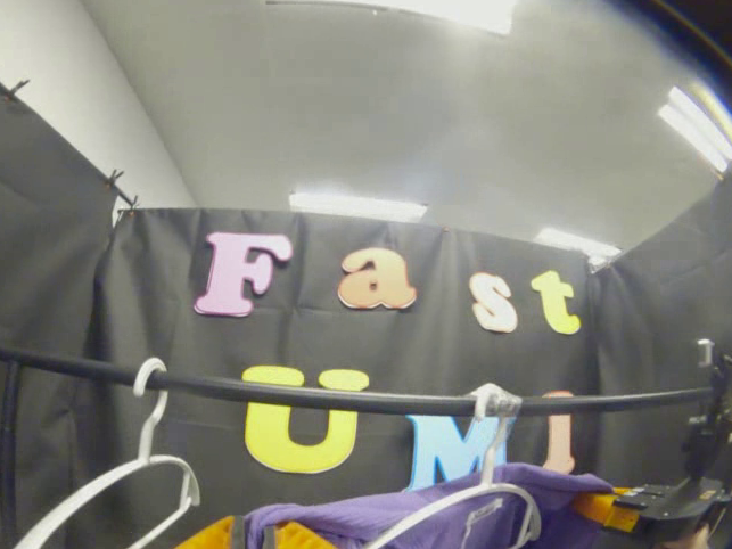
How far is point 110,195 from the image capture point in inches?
44.12

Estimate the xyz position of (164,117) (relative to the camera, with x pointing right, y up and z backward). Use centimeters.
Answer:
(-109.4, 114.2, -177.9)

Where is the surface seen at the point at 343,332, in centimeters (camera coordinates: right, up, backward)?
(-6.4, -18.8, -104.7)

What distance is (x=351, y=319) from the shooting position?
1.078 metres

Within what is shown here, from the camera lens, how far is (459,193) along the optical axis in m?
2.759

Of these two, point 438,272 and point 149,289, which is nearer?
point 149,289

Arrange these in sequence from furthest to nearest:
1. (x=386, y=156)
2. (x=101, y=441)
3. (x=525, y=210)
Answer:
1. (x=525, y=210)
2. (x=386, y=156)
3. (x=101, y=441)

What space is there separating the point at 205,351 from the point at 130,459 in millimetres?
406

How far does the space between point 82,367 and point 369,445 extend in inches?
30.91

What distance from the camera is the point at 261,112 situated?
6.329ft

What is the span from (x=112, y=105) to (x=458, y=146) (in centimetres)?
204.7

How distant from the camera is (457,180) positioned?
2.620m

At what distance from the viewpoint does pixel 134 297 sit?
0.930 meters

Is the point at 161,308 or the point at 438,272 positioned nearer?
the point at 161,308

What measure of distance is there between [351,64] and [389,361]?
5.485 ft

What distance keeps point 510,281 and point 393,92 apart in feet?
4.400

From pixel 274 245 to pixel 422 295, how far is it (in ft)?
1.697

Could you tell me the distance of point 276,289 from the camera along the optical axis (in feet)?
3.545

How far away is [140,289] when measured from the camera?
0.957 metres

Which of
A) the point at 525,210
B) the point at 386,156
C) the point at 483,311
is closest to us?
the point at 483,311

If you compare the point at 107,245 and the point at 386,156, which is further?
the point at 386,156

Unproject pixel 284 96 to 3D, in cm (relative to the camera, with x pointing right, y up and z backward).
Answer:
(-36.3, 117.2, -183.0)

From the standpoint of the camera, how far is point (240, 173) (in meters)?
2.451
